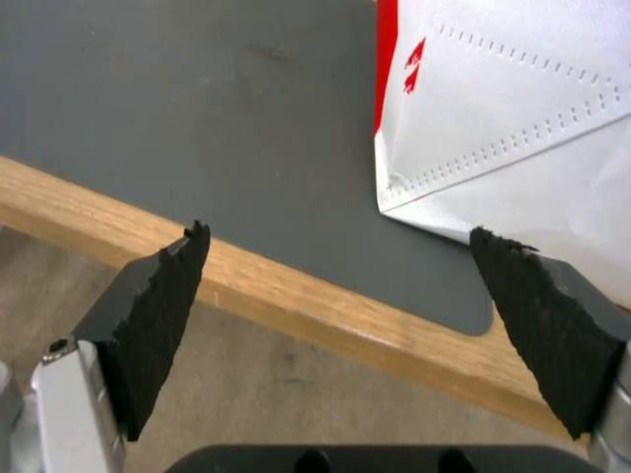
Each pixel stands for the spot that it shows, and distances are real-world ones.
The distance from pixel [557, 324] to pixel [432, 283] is 0.122 m.
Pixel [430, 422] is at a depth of 0.878 m.
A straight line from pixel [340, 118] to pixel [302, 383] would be 0.733 m long.
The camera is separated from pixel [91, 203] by 0.225 m.
